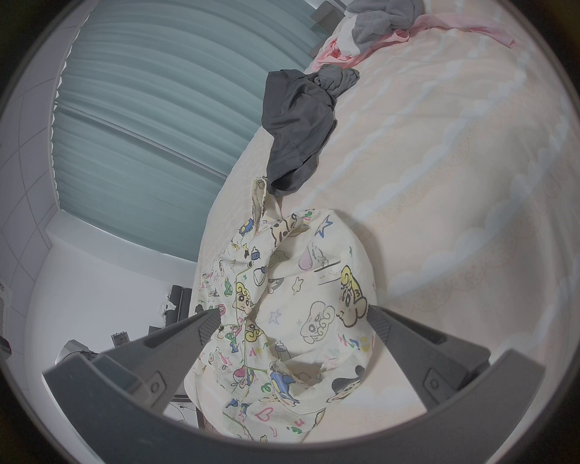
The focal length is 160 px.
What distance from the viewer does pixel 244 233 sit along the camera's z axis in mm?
309

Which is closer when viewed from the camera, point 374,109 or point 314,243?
point 314,243

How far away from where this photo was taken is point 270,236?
18.2cm

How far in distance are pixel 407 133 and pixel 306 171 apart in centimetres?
15.5

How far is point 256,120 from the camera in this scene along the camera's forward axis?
1140 millimetres

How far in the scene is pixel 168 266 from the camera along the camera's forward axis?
2.003m

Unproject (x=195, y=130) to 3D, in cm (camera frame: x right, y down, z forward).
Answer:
(-81.2, -87.3, 107.0)

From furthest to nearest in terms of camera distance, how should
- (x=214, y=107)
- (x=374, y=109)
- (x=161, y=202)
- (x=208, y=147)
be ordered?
1. (x=161, y=202)
2. (x=208, y=147)
3. (x=214, y=107)
4. (x=374, y=109)

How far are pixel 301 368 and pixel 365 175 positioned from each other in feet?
0.693

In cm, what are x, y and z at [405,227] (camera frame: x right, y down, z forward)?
(9.4, -0.4, 10.9)

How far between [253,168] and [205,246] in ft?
1.981

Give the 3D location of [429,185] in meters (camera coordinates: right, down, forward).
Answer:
(0.115, -0.039, 0.099)

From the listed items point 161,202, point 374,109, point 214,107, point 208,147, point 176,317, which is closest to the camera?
point 374,109

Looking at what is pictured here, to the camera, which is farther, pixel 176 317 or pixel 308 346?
pixel 176 317

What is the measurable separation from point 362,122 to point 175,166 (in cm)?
167.9

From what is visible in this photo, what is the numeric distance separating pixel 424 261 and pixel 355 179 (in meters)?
0.113

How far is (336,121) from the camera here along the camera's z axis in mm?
242

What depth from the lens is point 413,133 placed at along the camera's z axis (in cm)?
11.6

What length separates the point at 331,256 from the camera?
143mm

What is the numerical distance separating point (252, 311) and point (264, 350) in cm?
6.9

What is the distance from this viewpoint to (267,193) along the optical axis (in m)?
0.269

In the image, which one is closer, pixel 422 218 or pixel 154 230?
pixel 422 218

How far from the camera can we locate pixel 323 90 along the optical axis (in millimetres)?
250
